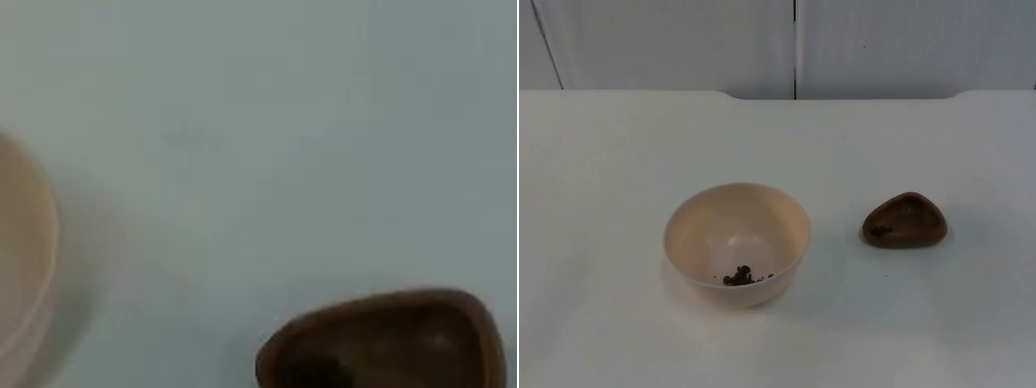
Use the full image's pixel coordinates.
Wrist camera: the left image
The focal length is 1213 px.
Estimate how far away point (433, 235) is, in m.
0.52
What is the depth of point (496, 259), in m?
0.51
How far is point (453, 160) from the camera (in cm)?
54.4
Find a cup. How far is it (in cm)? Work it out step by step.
Position in the image: (388, 376)
Endpoints: (258, 380), (504, 380)
Apparent size = 504 - 258 = 246 px
Physical size ~ 9.3 cm
Distance from the camera = focal length * physical size / apparent size = 1213 * 9.3 / 246 = 45.9 cm
